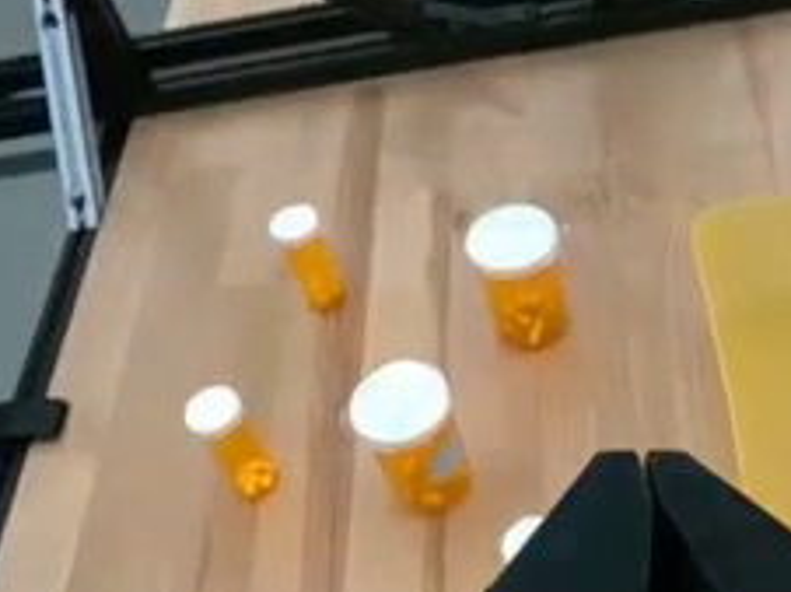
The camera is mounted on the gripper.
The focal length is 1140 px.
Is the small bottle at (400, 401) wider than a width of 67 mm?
no
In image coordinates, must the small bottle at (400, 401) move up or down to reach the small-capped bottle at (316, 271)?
up
